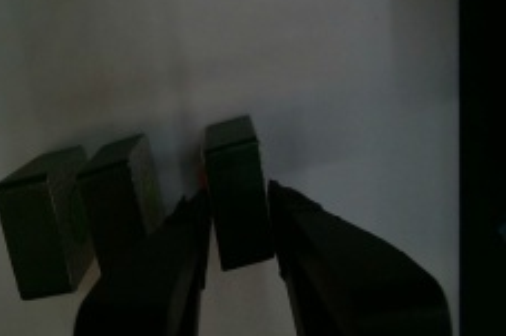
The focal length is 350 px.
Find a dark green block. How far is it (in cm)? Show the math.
Location: (230, 154)
Edge pixels: (209, 197), (264, 188)
Size in the image = sqrt((264 - 209)^2 + (197 - 188)^2) = 56 px
Physical size: about 2.1 cm
Distance from the camera = focal length * physical size / size in the image = 350 * 2.1 / 56 = 13.1 cm
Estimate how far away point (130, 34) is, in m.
0.16
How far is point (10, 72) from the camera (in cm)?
15.8
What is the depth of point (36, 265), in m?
0.14
